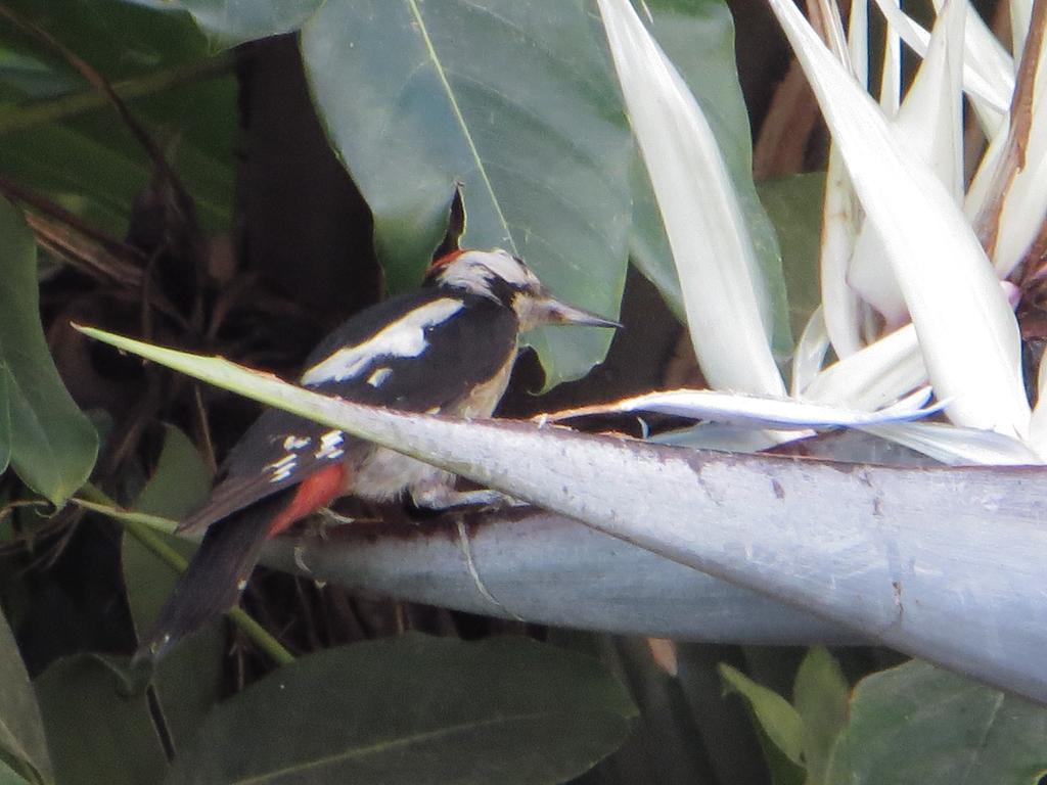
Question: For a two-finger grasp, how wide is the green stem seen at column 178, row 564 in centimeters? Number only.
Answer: 0.5

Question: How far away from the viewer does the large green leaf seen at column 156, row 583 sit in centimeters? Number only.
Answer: 71.8

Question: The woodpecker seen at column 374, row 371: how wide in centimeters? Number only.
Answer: 6.8

